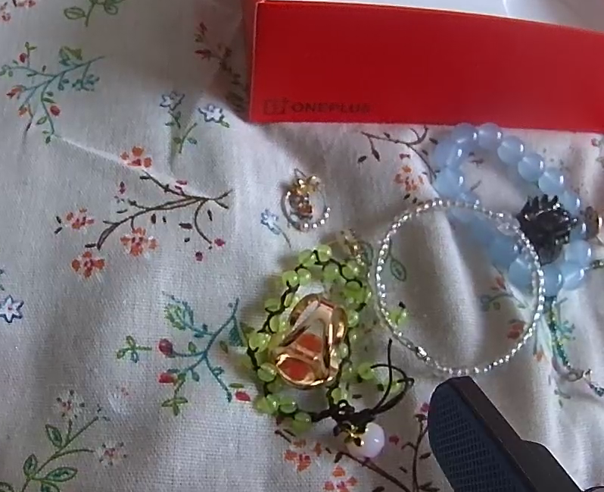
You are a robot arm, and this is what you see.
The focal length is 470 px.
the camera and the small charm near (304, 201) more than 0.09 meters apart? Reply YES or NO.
YES
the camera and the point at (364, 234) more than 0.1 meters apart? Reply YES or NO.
YES
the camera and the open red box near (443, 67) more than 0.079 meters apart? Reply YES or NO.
YES
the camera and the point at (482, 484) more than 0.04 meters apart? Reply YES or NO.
YES
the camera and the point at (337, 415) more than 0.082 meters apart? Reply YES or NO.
YES
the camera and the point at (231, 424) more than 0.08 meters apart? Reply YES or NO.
YES
